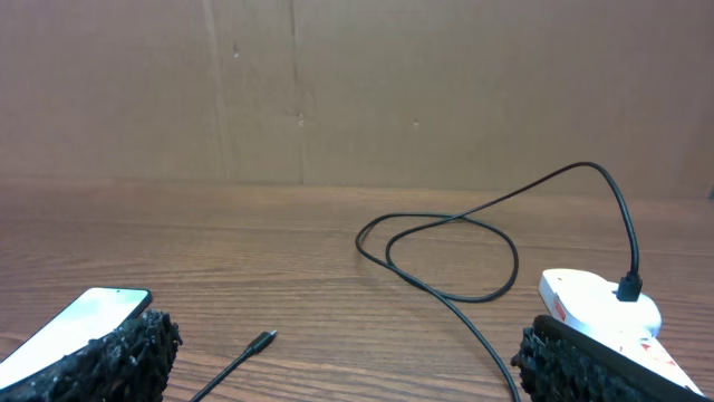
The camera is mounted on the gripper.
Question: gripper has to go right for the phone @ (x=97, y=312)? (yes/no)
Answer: No.

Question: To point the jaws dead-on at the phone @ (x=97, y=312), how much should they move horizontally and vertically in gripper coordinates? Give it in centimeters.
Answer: left by 26.0, then down by 18.2

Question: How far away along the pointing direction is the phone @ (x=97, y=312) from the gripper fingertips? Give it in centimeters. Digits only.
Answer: 20.8

